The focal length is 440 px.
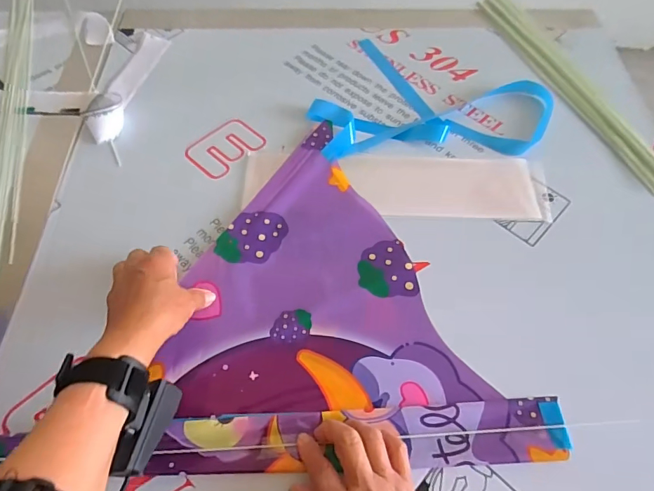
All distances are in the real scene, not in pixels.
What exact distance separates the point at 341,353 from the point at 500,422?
159mm

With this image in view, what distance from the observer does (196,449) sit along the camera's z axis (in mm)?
389

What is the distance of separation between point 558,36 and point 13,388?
86.6cm

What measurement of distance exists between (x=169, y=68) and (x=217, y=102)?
0.105m

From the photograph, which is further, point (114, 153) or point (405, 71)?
point (405, 71)

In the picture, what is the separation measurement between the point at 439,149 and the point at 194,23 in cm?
44.3

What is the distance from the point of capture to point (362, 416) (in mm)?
401

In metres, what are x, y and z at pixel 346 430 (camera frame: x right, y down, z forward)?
(0.016, 0.153, 0.362)

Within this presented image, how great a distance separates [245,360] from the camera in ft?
1.424

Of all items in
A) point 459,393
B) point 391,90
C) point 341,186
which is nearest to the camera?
point 459,393

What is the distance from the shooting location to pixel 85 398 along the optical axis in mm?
286

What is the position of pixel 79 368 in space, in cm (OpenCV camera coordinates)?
(-17.2, 8.6, 30.4)

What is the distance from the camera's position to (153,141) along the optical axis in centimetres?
57.3

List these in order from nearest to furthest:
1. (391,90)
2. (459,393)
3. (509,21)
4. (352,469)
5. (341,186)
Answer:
(352,469), (459,393), (341,186), (391,90), (509,21)

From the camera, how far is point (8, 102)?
1.997ft

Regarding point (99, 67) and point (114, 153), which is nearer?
point (114, 153)

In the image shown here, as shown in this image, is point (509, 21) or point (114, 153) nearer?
point (114, 153)

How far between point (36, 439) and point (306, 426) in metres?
0.216

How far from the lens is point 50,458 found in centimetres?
24.7

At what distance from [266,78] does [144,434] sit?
0.501 metres

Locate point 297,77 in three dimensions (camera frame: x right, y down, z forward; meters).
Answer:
(-0.044, -0.248, 0.642)

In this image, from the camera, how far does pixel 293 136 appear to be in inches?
22.84

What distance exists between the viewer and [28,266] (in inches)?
19.00
